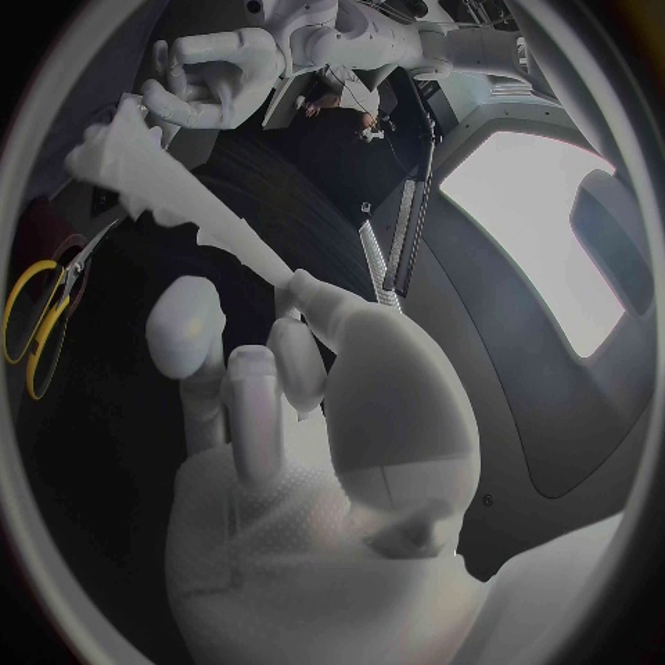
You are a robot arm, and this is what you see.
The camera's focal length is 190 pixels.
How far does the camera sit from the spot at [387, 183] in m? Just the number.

2.37

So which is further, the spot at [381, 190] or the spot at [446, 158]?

spot at [381, 190]

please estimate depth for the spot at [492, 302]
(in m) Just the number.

1.07

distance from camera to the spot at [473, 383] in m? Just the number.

1.08

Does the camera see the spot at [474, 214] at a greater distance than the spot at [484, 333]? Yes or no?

yes

